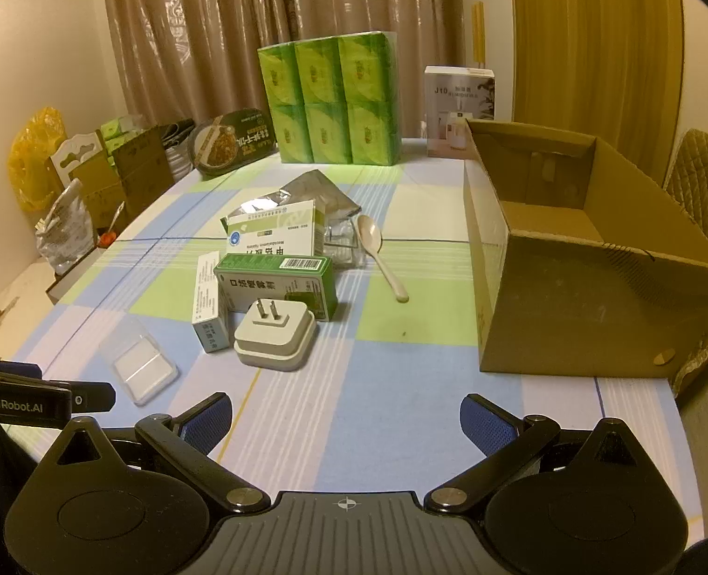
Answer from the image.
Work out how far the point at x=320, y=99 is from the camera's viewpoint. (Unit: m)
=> roughly 0.587 meters
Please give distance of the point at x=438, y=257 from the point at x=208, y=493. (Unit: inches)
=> roughly 14.8 inches
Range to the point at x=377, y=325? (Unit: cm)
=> roughly 32.3 centimeters
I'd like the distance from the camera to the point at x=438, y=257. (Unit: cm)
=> roughly 40.1 centimeters
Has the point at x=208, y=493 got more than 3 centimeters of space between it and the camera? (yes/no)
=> yes
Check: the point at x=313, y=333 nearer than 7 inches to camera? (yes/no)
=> no
